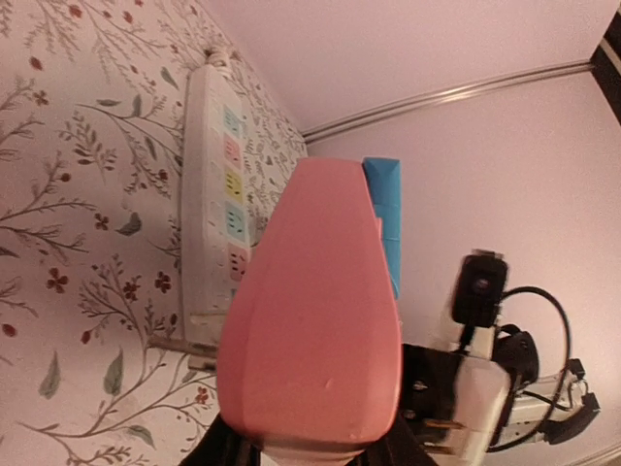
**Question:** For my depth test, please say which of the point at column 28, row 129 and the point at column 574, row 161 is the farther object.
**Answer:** The point at column 574, row 161

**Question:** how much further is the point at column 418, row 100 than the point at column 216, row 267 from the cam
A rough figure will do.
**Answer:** 55 centimeters

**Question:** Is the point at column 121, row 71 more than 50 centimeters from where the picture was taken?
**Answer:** No

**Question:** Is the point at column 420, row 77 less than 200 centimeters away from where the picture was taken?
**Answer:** Yes

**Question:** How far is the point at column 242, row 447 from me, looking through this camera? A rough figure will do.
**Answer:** 7 centimeters

